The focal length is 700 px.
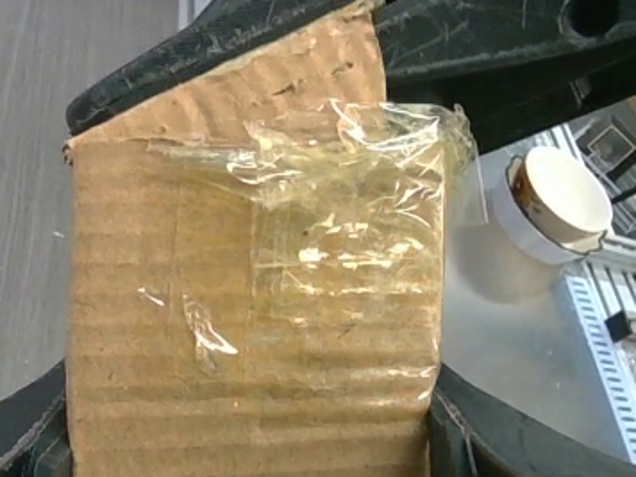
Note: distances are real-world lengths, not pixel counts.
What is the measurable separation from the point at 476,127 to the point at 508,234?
0.670m

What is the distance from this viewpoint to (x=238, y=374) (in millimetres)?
92

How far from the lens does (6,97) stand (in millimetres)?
586

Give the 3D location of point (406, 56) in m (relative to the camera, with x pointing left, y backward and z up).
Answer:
(-0.014, -0.110, 0.028)

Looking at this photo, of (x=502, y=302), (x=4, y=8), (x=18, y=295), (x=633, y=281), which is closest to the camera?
(x=18, y=295)

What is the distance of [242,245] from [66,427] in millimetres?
33

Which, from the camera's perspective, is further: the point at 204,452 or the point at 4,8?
the point at 4,8

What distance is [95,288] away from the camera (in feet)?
0.299

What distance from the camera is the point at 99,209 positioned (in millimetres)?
93

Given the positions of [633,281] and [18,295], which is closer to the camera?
[18,295]

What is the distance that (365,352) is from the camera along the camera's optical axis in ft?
0.314

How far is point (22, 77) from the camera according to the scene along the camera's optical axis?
1.990ft

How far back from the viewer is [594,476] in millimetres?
70

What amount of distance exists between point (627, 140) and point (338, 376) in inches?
123.77

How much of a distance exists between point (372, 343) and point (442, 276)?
0.56 inches

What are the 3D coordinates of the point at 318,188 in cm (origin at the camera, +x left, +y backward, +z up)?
(0.0, -9.5, 0.7)

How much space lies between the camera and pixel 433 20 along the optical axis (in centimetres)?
10.9

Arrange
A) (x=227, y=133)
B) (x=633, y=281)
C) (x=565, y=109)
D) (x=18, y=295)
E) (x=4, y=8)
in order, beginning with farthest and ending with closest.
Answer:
(x=633, y=281)
(x=4, y=8)
(x=18, y=295)
(x=565, y=109)
(x=227, y=133)

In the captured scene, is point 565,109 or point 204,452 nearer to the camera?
point 204,452

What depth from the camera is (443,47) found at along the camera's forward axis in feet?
0.362

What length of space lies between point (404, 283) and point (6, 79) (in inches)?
23.28

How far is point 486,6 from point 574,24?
15 millimetres

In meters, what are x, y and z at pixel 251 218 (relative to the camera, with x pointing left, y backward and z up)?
(0.009, -0.094, 0.003)
